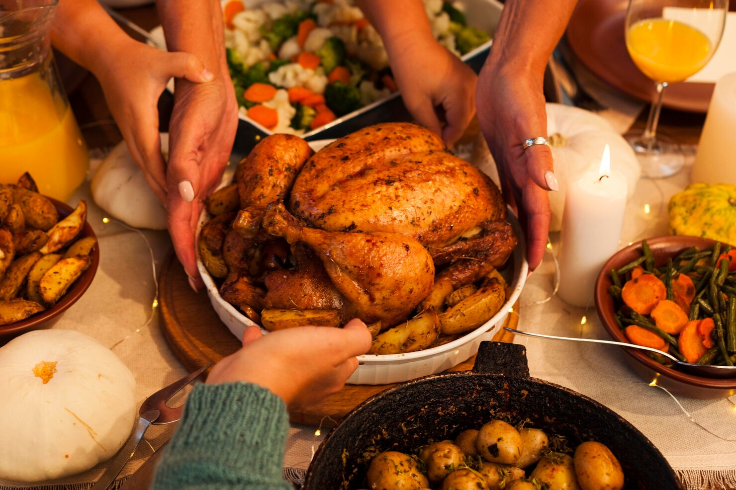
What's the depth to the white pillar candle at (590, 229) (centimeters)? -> 102.9 centimeters
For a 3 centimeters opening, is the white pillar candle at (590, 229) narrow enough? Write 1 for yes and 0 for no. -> 0
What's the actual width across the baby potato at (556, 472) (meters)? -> 0.043 meters
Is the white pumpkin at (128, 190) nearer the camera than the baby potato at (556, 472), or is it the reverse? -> the baby potato
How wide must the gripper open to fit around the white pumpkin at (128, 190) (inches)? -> 4.2 inches
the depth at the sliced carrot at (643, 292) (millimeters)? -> 983 millimeters
